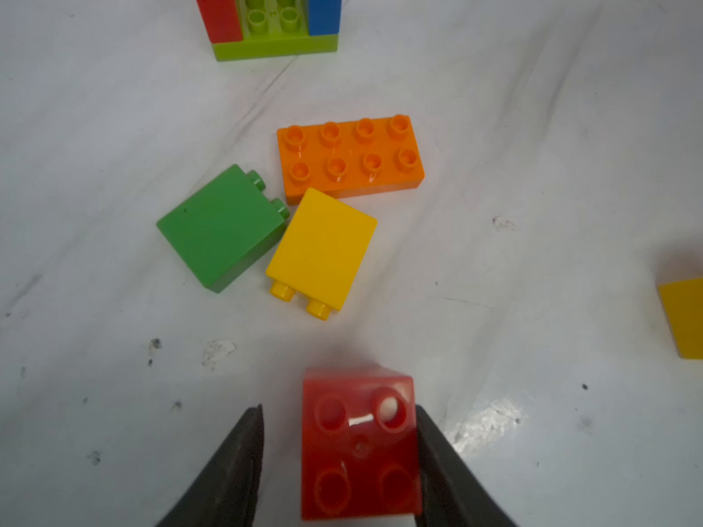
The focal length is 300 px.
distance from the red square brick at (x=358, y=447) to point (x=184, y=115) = 14.9 cm
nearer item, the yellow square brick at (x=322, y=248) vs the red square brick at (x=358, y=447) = the red square brick
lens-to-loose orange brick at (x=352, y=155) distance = 13.1 cm
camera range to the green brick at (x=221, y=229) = 11.0 cm
